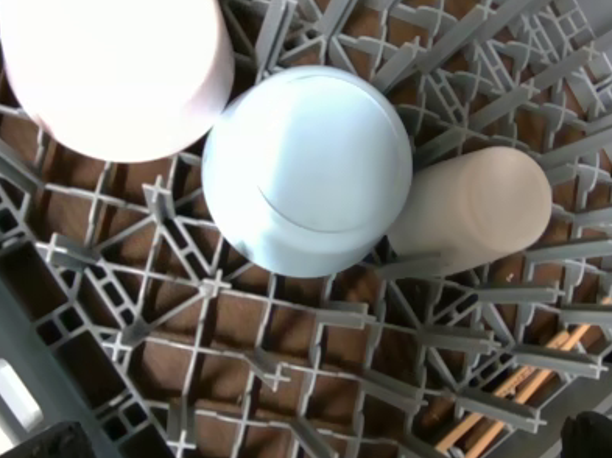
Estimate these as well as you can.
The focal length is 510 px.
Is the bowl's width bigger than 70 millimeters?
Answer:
Yes
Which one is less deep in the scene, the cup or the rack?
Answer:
Between the cup and the rack, the one that comes first in depth is the cup.
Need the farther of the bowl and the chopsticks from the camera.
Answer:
Comparing the chopsticks and the bowl, the more distant object is the chopsticks.
